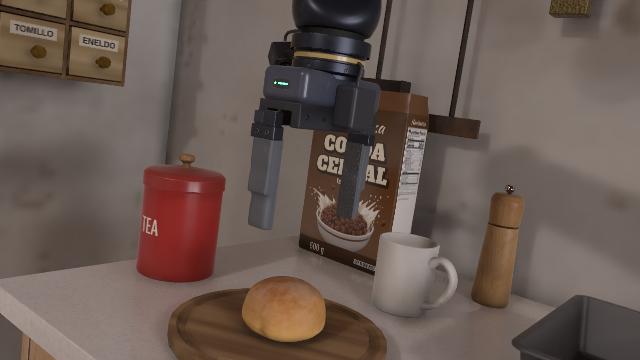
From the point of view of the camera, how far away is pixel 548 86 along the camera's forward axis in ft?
2.74

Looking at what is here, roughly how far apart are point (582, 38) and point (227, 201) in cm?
82.8

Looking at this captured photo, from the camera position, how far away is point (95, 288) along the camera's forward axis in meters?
0.66

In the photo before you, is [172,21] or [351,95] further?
[172,21]

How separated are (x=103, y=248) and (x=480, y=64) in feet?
3.27

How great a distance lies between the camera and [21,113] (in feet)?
3.77

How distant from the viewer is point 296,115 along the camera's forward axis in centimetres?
42.5

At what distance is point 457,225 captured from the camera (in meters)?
0.93

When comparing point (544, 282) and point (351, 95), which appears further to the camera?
point (544, 282)

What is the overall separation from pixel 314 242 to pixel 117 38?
1.875 ft

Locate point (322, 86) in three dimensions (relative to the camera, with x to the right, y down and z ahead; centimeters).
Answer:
(0.2, -7.5, 43.6)

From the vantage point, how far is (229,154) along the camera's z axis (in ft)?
4.24

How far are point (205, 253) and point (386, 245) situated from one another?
242 mm

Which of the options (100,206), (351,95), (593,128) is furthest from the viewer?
(100,206)

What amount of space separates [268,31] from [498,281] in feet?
2.42

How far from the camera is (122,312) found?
600 mm

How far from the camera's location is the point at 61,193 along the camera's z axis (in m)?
1.25

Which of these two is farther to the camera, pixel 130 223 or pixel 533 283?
pixel 130 223

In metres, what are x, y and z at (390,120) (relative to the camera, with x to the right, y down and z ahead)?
(0.110, -0.093, 0.843)

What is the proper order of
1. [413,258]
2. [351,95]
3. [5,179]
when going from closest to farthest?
[351,95], [413,258], [5,179]

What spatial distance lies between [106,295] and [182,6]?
95.8 cm

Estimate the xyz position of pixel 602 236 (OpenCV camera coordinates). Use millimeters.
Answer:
(412, 82, 790)

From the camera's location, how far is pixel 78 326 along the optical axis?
0.55 m
